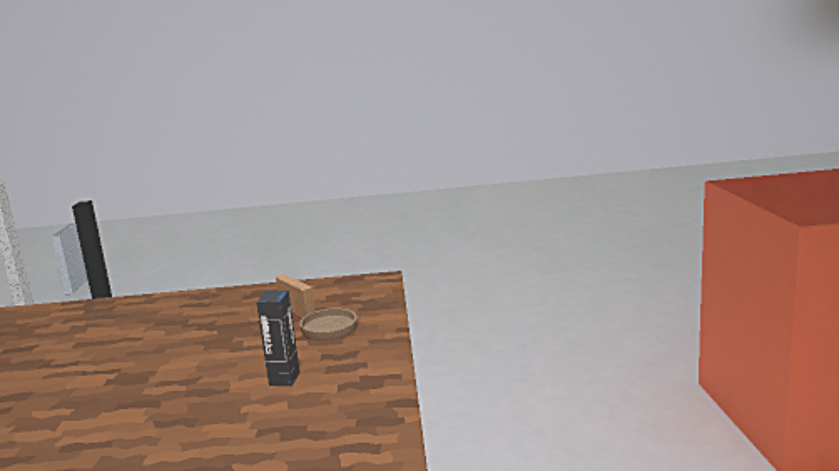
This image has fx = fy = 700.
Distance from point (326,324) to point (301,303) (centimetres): 6.4 cm
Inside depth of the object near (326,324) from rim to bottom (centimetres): 1.2 cm
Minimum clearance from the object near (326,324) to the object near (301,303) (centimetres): 1.0 cm
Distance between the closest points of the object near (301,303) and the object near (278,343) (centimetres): 17.7 cm
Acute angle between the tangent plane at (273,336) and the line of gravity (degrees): 0 degrees
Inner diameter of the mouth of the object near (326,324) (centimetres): 8.6 cm
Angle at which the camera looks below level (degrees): 18 degrees
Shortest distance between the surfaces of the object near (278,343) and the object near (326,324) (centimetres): 10.0 cm
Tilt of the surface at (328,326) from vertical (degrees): 84 degrees
